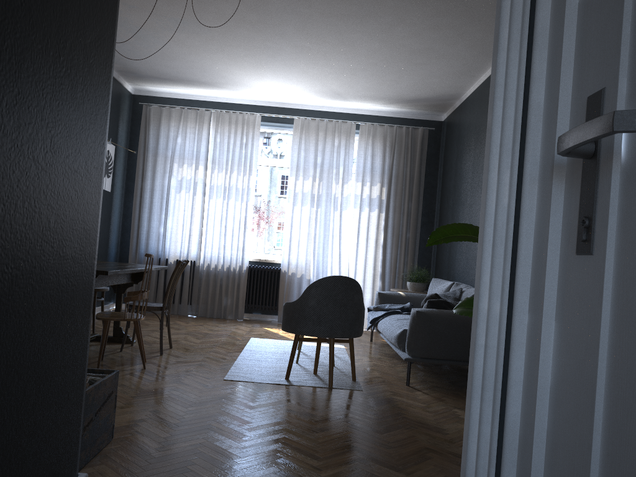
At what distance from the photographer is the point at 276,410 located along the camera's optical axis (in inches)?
129

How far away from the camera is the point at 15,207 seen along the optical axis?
55.7 inches

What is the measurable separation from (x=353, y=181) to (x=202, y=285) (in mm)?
2544

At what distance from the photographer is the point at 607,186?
664 mm

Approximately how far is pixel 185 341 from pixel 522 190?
4.91 m

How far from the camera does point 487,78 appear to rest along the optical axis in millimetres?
5760

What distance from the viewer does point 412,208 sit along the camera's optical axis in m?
7.40

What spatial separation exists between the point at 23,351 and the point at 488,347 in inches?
50.1

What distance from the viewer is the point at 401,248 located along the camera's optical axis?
7.42m

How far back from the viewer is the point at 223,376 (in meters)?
4.04

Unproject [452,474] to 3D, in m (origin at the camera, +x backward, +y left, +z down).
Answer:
(-2.49, -0.61, 1.03)

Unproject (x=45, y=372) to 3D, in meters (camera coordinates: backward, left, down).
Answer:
(-1.66, 0.82, 0.38)

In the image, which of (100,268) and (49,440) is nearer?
(49,440)

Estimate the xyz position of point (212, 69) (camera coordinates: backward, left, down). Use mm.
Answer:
(-6388, 1221, -2065)

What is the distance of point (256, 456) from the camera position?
2.52 metres

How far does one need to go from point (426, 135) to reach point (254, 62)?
8.63ft

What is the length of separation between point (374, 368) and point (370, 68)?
10.5ft

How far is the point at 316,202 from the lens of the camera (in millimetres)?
7373

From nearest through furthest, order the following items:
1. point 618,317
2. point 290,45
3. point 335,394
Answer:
point 618,317 < point 335,394 < point 290,45

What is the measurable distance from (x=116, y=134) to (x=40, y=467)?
19.9ft

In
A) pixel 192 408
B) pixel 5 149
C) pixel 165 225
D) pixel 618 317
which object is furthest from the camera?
pixel 165 225

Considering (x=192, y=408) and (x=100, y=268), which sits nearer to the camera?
(x=192, y=408)
